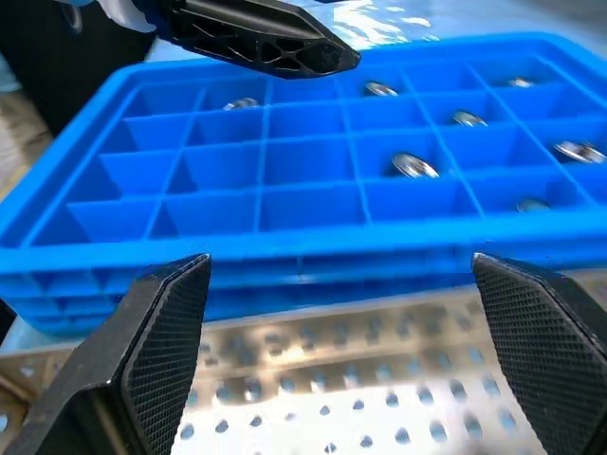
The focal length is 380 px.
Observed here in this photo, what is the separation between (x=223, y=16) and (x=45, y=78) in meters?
0.898

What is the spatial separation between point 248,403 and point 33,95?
99.4 centimetres

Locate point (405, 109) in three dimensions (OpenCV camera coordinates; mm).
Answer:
(78, -87, 274)

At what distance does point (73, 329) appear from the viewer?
0.598 ft

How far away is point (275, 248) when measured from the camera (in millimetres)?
151

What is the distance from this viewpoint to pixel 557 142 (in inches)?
9.48

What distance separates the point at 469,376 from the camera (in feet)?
0.552

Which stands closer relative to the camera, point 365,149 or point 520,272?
point 520,272

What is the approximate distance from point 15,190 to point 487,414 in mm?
246

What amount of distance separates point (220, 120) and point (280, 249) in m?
0.162

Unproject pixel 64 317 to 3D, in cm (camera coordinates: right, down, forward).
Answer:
(-11.2, 4.3, 17.7)

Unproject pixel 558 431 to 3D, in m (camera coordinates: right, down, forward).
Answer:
(0.048, 0.038, 0.068)

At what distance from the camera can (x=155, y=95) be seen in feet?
1.029

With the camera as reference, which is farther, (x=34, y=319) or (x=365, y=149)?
(x=365, y=149)

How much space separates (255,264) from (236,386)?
0.195 ft

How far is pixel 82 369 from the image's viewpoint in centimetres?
5.8

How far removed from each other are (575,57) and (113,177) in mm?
336

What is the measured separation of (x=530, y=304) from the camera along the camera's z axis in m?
0.077

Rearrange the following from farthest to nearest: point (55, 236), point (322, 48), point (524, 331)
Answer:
1. point (55, 236)
2. point (322, 48)
3. point (524, 331)

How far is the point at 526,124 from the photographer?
0.775 feet

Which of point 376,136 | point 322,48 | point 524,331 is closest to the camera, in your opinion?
point 524,331

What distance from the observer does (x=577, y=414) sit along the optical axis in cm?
6.4

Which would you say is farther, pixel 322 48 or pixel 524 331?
pixel 322 48
